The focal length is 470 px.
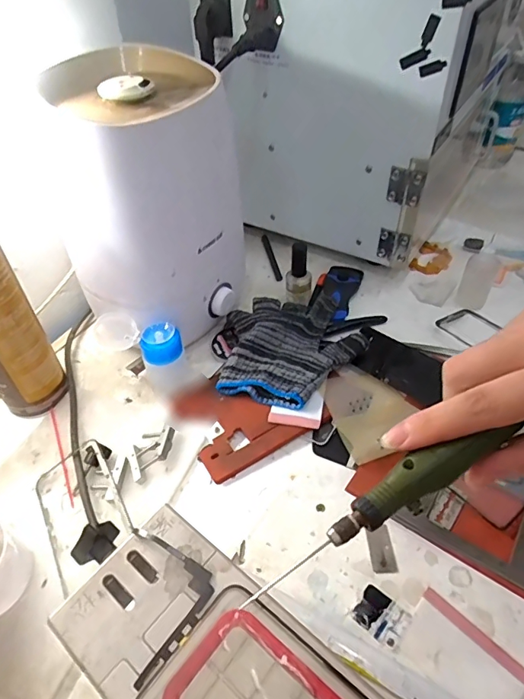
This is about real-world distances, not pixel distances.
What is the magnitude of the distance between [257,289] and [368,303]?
15.1cm

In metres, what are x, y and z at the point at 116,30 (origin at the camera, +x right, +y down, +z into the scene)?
(-0.152, -0.332, 0.485)

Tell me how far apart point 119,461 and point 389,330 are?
12.91 inches

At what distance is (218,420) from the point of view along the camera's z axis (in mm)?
466

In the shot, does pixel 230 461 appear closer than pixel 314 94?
Yes

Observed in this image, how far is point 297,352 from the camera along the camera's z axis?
1.658ft

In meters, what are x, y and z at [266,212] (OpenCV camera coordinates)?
(0.007, -0.190, 0.649)

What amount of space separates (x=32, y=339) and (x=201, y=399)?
0.568ft

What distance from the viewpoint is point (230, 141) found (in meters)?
0.46

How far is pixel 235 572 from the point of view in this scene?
8.87 inches

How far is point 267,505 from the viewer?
1.340ft

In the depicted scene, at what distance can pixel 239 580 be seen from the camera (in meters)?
0.22

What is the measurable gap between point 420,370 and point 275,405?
0.16m

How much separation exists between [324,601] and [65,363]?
35.4 centimetres

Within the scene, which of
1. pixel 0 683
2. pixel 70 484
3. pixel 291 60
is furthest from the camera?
pixel 291 60

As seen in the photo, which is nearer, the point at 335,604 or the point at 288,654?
the point at 288,654

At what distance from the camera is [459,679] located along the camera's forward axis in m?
0.32

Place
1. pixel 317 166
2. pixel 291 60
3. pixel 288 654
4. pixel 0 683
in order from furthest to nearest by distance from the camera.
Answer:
pixel 317 166 → pixel 291 60 → pixel 0 683 → pixel 288 654

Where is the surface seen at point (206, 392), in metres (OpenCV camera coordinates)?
(-0.059, 0.045, 0.489)

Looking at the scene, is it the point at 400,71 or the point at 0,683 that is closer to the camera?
the point at 0,683

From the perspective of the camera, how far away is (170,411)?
477 mm

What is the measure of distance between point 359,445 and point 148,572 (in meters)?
0.26

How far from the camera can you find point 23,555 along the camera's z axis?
371 millimetres
